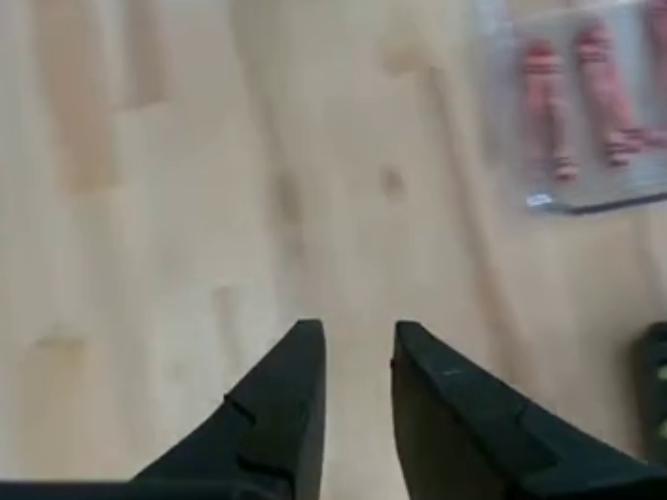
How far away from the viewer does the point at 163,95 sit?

40.4 centimetres

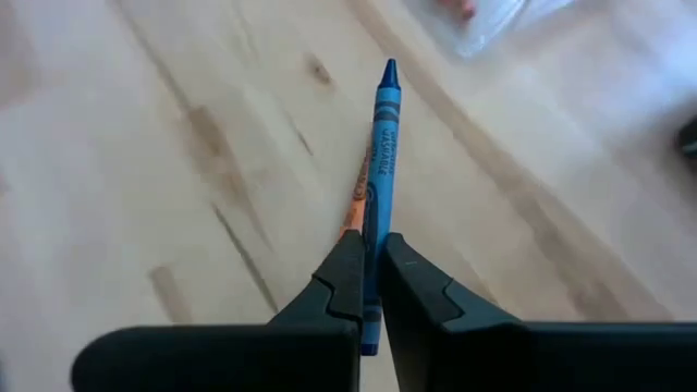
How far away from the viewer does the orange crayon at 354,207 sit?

17.0 centimetres

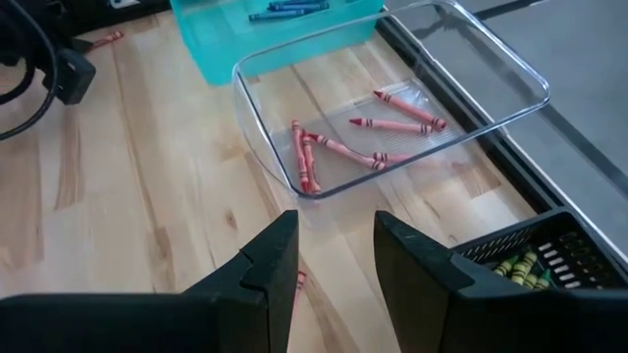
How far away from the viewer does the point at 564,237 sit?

26.3 centimetres

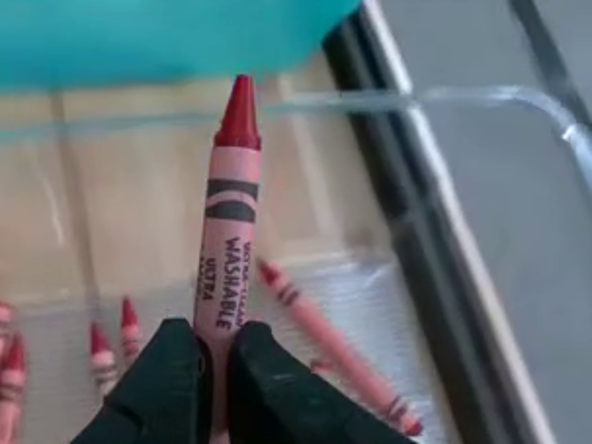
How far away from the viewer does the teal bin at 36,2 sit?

21.7 centimetres

